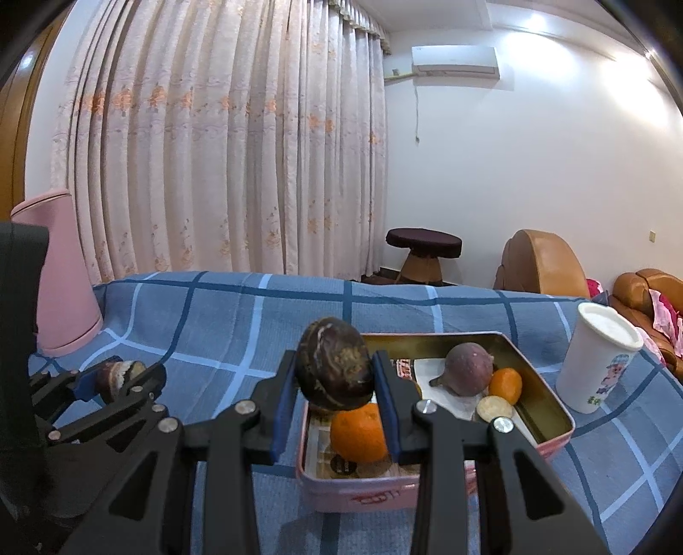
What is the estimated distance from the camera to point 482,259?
2139 mm

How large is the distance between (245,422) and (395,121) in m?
2.69

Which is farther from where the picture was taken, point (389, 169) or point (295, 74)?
point (389, 169)

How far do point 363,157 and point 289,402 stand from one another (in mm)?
2199

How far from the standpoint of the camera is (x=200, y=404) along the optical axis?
20.3 cm

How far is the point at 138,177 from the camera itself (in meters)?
0.73

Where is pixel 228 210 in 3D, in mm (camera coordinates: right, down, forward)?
(-514, -398, 1162)

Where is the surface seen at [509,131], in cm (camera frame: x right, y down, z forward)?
(152.3, -139.1, 155.1)

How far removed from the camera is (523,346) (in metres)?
0.25

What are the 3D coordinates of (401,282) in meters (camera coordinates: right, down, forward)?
(0.561, -0.079, 2.117)

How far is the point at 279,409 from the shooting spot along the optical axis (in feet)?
0.26

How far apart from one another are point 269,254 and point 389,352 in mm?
1217

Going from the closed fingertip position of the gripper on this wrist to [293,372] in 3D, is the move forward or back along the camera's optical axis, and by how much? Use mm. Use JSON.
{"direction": "back", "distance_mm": 22}

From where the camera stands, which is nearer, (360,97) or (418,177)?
(360,97)

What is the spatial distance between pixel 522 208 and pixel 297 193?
189.2 centimetres

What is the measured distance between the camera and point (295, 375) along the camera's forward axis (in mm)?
108

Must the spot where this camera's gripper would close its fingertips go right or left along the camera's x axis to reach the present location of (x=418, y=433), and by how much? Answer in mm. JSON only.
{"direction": "right", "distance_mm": 25}

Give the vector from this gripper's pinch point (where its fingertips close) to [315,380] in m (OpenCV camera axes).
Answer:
(-0.008, -0.001, -0.028)

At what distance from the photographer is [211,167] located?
3.248ft

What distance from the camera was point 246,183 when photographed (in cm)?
118.6

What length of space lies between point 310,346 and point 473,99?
2.61m

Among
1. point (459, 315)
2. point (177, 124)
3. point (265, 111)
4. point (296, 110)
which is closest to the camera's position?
point (459, 315)

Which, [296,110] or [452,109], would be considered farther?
[452,109]

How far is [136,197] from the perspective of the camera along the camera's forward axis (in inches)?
29.76

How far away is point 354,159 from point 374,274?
3.734ft

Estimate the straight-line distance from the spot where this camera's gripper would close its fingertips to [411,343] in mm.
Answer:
140

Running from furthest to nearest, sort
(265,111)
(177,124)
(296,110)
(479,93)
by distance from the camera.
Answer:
1. (479,93)
2. (296,110)
3. (265,111)
4. (177,124)
